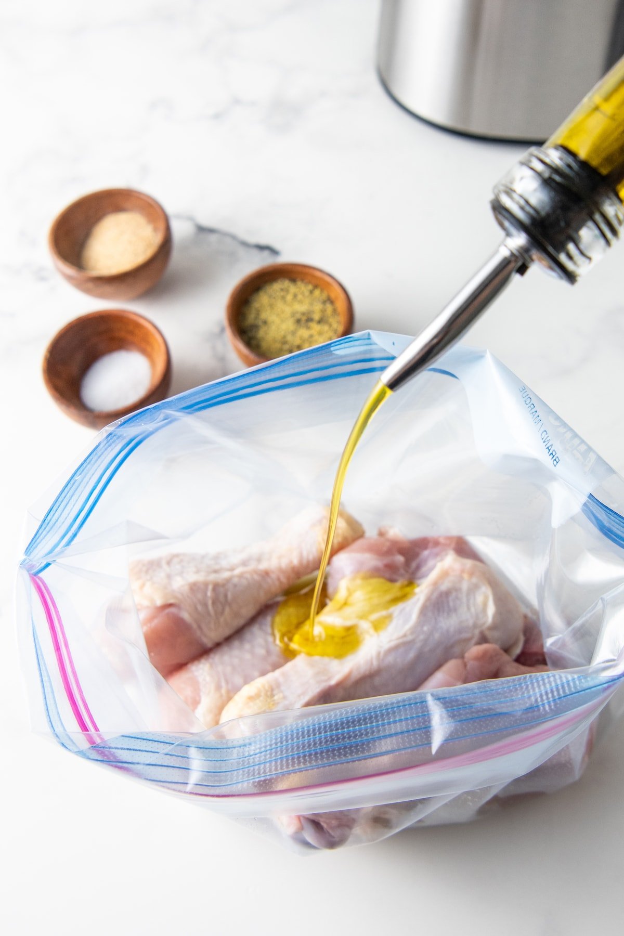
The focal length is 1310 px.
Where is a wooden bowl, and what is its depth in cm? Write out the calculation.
Position in the image: (91, 348)
Endpoints: (44, 381), (164, 339)
Span in the image = sqrt((164 - 44)**2 + (381 - 339)**2) = 127 px
Actual span ~ 6.6 cm
Distance from the camera = focal length * actual span / span in the image = 1310 * 6.6 / 127 = 68.1 cm
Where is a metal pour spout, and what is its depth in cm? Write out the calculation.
Position in the image: (455, 316)
Endpoints: (387, 386), (517, 252)
Span in the image = sqrt((517 - 387)**2 + (386 - 252)**2) = 187 px
Actual span ~ 6.2 cm
Distance from the camera = focal length * actual span / span in the image = 1310 * 6.2 / 187 = 43.4 cm
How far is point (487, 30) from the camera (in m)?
0.70
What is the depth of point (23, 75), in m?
0.85
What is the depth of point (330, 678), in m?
0.53
